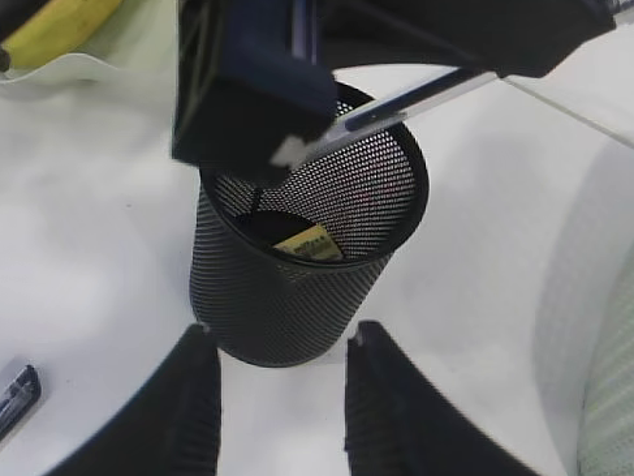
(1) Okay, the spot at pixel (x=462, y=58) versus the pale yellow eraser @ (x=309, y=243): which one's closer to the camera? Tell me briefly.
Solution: Closer: the spot at pixel (x=462, y=58)
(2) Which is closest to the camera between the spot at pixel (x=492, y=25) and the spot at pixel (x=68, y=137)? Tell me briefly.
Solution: Going with the spot at pixel (x=492, y=25).
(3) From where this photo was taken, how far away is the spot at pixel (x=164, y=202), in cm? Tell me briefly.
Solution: The depth is 32.2 centimetres.
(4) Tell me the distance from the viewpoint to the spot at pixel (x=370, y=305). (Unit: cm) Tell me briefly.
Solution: Approximately 31.8 centimetres.
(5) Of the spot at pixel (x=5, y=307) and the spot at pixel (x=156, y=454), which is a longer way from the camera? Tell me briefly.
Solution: That's the spot at pixel (x=5, y=307).
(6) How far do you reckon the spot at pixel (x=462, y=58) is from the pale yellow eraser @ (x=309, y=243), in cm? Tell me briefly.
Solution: Best guess: 16.2 centimetres.
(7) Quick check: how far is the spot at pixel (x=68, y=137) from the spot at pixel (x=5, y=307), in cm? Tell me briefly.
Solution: Approximately 9.8 centimetres.
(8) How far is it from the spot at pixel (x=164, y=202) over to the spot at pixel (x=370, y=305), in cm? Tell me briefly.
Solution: My estimate is 11.6 centimetres.
